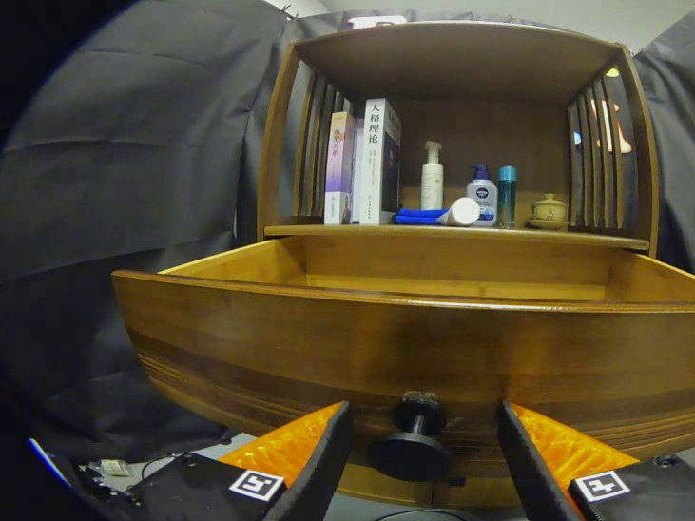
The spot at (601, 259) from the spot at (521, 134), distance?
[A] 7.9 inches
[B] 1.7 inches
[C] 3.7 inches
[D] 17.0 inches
[D]
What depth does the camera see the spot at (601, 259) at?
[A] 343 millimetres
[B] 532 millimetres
[A]
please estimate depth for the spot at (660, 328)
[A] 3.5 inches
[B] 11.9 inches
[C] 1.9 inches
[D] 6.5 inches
[A]
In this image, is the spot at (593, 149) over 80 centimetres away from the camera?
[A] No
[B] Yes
[A]
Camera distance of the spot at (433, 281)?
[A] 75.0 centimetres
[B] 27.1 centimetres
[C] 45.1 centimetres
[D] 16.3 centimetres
[C]
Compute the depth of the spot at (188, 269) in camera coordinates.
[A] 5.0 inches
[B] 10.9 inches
[B]
